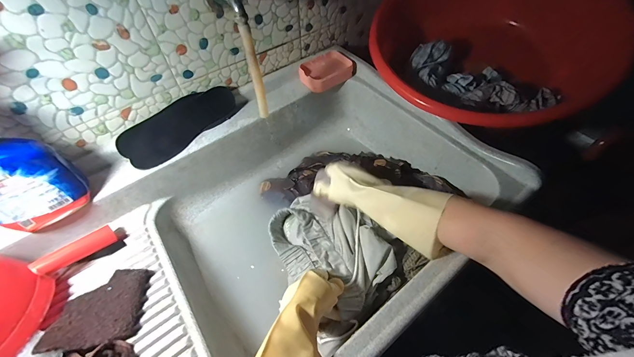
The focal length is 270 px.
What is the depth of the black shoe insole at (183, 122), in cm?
56.1
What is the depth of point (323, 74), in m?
0.660
